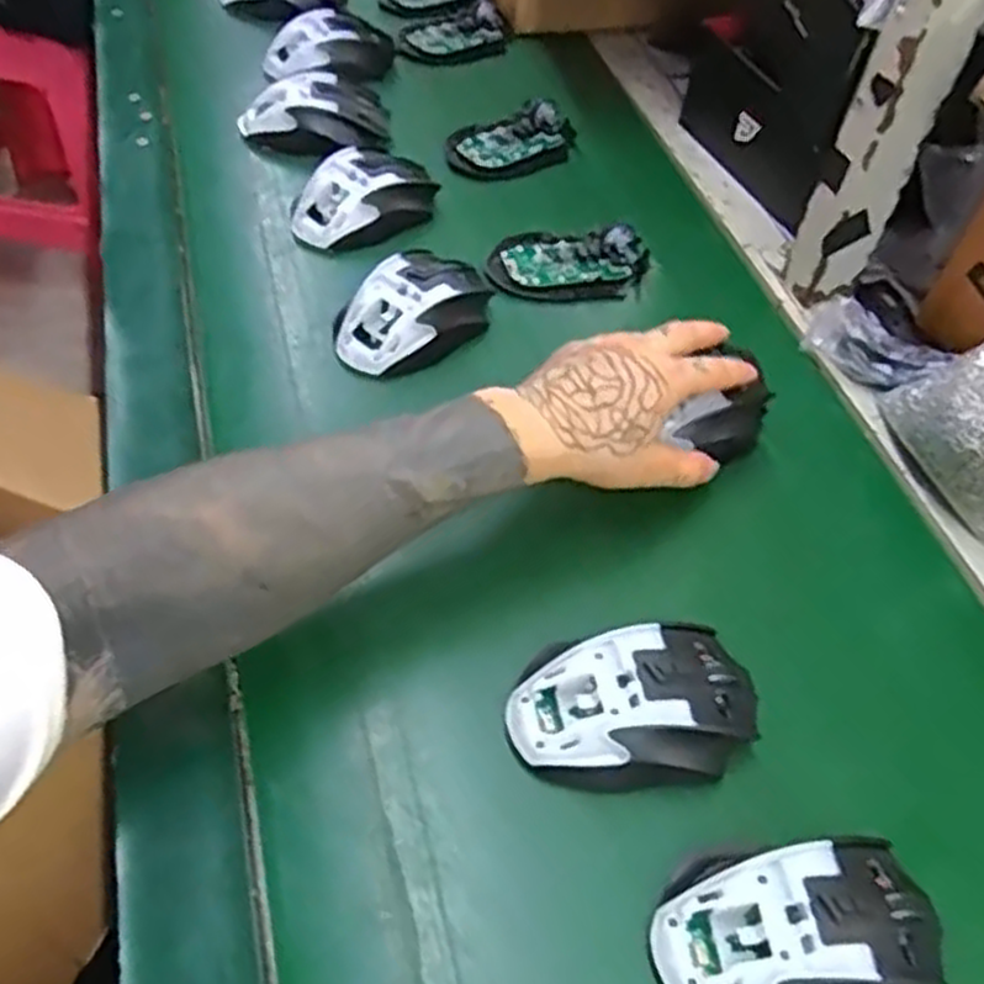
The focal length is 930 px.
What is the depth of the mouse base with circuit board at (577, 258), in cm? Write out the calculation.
Opposite edges: (485, 273), (648, 257)
Physical span ≈ 11.7 cm
Apparent span = sqrt((648 - 485)^2 + (273 - 257)^2) = 164 px
Distance = focal length * physical span / apparent span = 930 * 11.7 / 164 = 66.3 cm
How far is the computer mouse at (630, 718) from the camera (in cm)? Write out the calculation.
Opposite edges: (504, 723), (757, 694)
Physical span ≈ 11.8 cm
Apparent span = sqrt((757 - 504)^2 + (723 - 694)^2) = 255 px
Distance = focal length * physical span / apparent span = 930 * 11.8 / 255 = 43.0 cm
